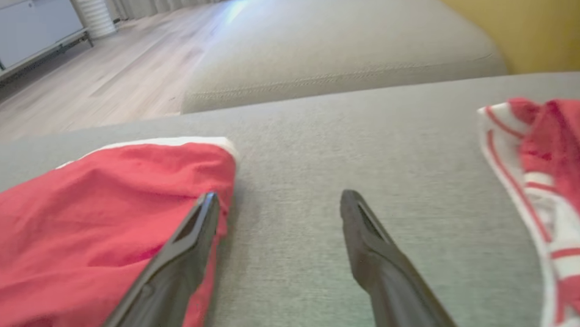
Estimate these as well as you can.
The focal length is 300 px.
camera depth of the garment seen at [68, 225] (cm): 16.7
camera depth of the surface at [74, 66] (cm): 215.8
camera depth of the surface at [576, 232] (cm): 13.6
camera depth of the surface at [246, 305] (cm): 14.8
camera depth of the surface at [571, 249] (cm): 13.3
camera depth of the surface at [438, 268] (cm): 15.2
